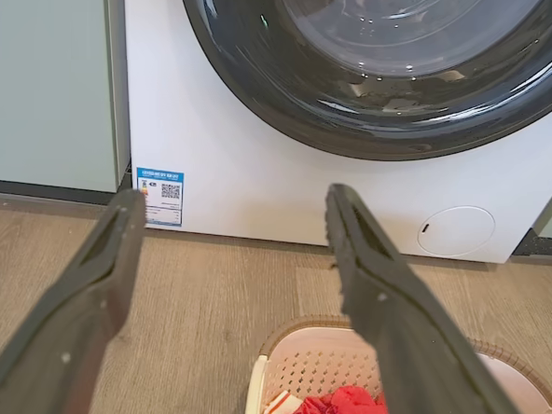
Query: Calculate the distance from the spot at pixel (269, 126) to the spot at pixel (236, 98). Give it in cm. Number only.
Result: 5.5
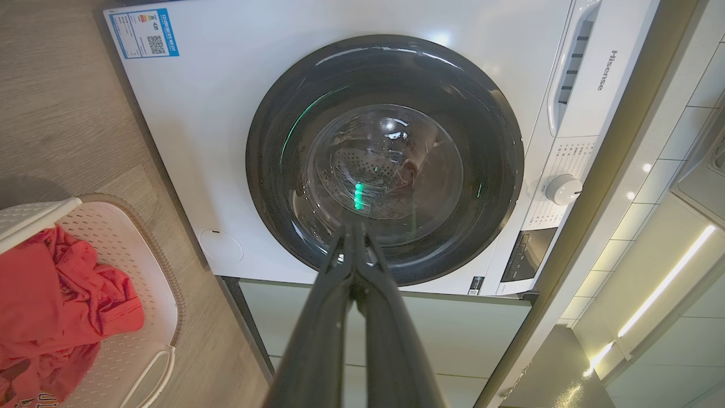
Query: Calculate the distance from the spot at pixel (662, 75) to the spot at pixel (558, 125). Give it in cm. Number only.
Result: 13.3
